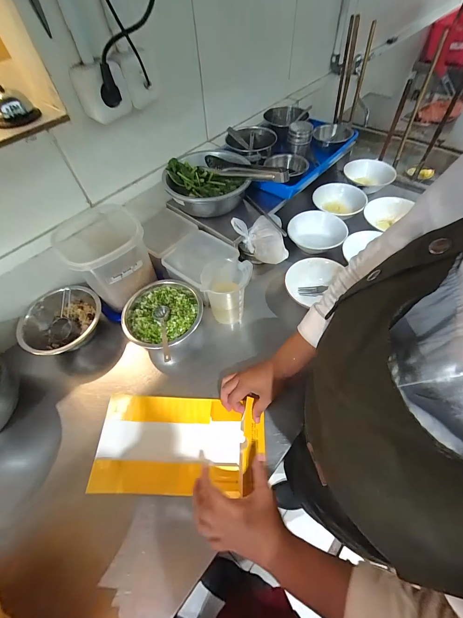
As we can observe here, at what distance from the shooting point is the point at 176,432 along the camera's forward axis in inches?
18.93

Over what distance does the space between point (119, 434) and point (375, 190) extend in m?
0.97

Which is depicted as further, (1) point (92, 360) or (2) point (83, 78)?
(1) point (92, 360)

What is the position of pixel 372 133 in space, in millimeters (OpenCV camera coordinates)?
(583, -722, 1073)

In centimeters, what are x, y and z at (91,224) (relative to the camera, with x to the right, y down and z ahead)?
(-32.6, -19.6, 60.6)

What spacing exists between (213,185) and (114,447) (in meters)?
0.63

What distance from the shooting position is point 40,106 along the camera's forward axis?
56.4 cm

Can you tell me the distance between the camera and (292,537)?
311 millimetres

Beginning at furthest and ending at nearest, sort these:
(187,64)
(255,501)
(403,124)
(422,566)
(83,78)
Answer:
(403,124) > (187,64) > (83,78) > (255,501) > (422,566)

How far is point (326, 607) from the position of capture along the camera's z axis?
0.27 m

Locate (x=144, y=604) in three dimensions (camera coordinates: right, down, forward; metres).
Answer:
(-0.121, 0.411, 0.361)

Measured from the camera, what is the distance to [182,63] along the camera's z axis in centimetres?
58.5

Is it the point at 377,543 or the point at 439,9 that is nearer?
the point at 377,543

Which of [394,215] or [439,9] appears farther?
[439,9]

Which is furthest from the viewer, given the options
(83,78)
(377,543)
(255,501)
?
(83,78)

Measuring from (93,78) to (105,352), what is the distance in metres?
0.56

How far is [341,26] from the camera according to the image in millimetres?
932

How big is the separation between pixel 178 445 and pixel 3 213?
0.56m

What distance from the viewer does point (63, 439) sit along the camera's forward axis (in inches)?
19.81

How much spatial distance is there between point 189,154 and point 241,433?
68.5 centimetres

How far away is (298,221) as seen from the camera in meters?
0.72

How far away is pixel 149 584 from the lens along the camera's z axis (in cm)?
37.4

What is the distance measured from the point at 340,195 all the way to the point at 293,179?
0.795 ft
